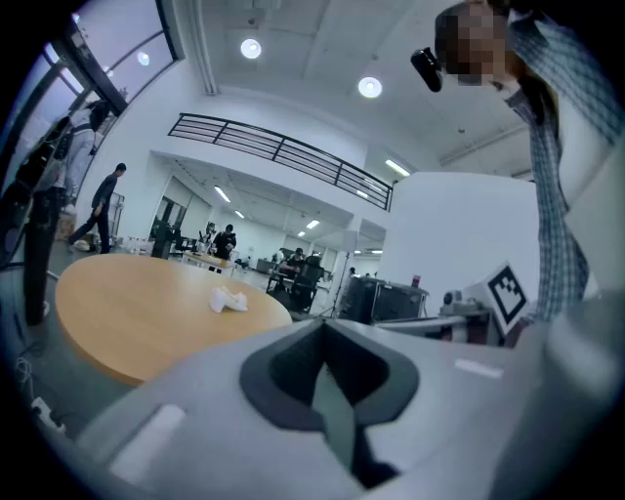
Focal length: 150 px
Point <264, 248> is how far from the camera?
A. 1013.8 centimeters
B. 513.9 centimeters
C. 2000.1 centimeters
B.
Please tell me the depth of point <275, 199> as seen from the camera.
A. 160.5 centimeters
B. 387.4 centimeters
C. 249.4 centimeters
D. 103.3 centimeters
B.
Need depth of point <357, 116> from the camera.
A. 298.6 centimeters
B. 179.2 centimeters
A.
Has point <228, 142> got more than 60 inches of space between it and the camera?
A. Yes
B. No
A.
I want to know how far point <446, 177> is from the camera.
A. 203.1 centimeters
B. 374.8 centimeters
A.
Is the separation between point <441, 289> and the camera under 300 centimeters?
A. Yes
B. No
A.
